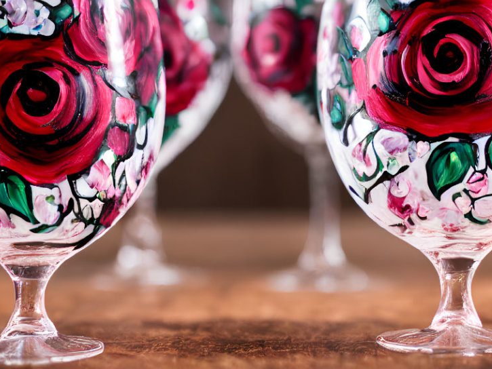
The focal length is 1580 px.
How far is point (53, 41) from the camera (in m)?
0.558
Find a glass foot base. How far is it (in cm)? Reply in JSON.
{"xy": [453, 341], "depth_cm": 58.1}
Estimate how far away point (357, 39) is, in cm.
57.4
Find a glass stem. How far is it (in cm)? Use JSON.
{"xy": [323, 212], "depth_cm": 82.4}
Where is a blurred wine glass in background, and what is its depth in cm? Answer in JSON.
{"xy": [292, 77], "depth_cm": 77.6}
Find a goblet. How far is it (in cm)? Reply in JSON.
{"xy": [453, 87], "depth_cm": 55.9}
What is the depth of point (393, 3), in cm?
56.7
